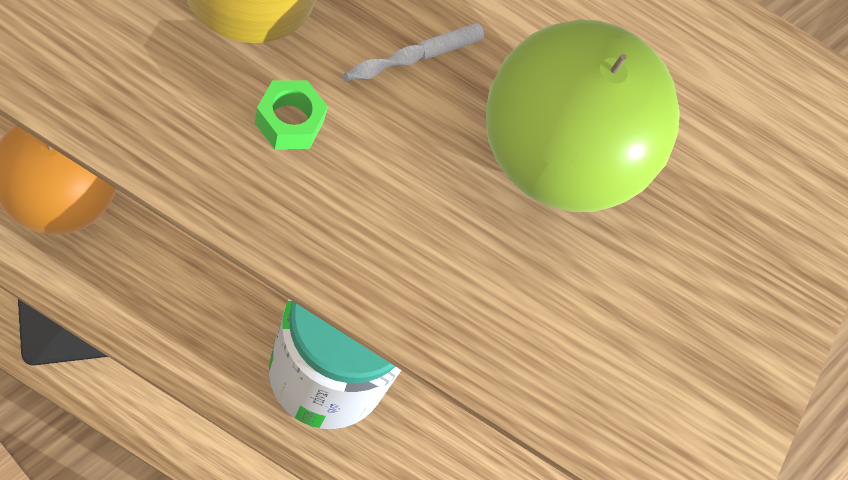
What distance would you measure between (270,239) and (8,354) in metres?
0.585

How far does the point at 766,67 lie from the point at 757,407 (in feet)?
0.570

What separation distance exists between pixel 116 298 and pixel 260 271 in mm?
294

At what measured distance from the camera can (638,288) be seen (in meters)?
0.475

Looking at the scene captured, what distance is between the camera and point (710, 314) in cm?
47.8

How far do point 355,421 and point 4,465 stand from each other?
1086 mm

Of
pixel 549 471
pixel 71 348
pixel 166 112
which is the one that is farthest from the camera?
pixel 71 348

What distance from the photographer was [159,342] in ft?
2.292

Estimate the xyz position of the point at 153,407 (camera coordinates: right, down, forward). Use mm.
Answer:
(-235, 145, 952)

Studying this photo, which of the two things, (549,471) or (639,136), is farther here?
(549,471)

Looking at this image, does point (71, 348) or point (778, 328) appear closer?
point (778, 328)

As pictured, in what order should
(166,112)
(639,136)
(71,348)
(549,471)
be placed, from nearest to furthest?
(639,136), (166,112), (549,471), (71,348)

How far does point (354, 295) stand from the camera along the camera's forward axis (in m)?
0.446

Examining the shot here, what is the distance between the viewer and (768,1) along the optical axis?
1.292 metres

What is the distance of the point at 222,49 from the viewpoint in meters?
0.477

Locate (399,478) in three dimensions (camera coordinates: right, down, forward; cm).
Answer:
(-1.6, 15.2, 69.8)

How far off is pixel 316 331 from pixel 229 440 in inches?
15.41

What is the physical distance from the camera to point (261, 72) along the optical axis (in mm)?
477

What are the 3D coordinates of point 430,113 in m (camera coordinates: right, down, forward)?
(0.003, -0.056, 0.487)

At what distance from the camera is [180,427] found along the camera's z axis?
3.119ft

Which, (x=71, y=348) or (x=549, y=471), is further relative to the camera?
(x=71, y=348)

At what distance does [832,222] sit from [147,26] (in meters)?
0.323

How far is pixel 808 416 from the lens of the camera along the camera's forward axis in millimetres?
1091
